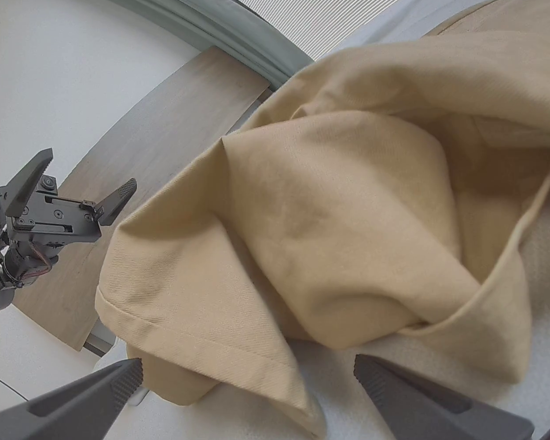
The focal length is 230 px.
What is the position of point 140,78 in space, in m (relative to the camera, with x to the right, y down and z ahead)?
(-0.620, -0.704, 0.895)

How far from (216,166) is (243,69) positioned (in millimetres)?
1293

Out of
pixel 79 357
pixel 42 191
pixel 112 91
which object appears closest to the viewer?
pixel 42 191

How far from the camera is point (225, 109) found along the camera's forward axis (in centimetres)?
102.3

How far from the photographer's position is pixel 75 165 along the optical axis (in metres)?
0.69

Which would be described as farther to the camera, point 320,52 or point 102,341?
point 320,52

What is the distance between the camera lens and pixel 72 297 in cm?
56.9

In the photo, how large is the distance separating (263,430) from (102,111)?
1.17 meters

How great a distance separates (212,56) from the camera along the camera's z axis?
105.5 centimetres

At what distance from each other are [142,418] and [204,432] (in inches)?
5.26

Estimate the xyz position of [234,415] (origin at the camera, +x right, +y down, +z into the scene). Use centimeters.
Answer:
(-1.9, 10.2, 9.3)

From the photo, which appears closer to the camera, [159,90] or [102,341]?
[102,341]

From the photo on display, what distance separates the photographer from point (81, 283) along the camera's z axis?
0.60 m

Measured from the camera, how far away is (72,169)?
683mm

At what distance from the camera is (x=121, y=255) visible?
0.288 ft

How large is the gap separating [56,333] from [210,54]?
145.7cm

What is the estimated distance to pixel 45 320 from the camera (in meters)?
0.50

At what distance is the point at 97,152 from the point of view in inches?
28.58

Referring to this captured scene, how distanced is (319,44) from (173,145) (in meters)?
0.83

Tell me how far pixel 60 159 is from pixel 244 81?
946 mm

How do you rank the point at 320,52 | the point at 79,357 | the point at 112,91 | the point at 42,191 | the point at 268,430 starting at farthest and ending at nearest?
the point at 320,52 → the point at 112,91 → the point at 79,357 → the point at 42,191 → the point at 268,430

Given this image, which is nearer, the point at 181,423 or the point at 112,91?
the point at 181,423

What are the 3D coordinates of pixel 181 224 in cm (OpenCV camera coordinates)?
(-4.6, 0.1, 10.6)
